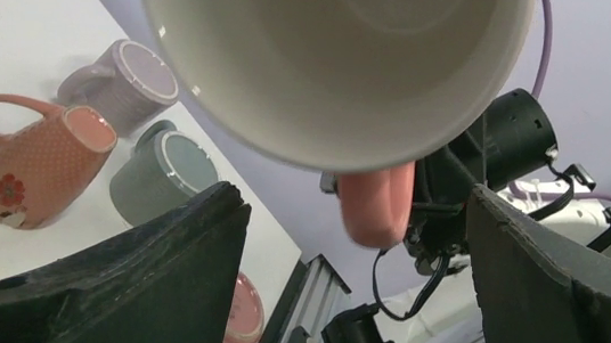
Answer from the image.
Find the depth of the blue mug near (169, 170). Roughly is fine.
~53 centimetres
Along the approach axis only, how far from the fingertips to the orange mug near (38, 169)? Roughly is fine.
~15 centimetres
The blue mug near (169, 170) sits on which side of the fingers, left or right?
Left
